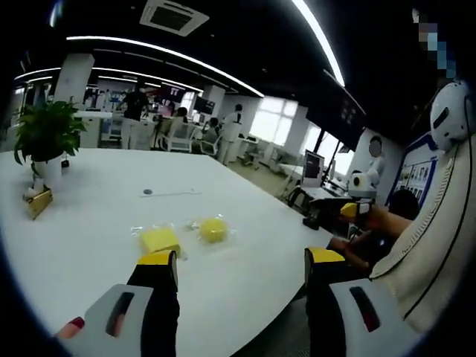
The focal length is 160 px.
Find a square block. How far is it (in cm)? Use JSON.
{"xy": [158, 240], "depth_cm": 32.3}
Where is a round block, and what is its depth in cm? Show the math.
Pixel: (213, 229)
Endpoints: (198, 233), (228, 227)
Size in the image = √((228 − 198)² + (233 − 227)²) = 31 px
True size ≈ 9.4 cm
Depth = focal length × true size / size in the image = 160 × 9.4 / 31 = 48.5 cm
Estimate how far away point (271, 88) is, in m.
4.76
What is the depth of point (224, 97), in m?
6.57
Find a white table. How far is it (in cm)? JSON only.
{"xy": [111, 171], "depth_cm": 56.8}
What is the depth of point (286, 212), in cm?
82.1
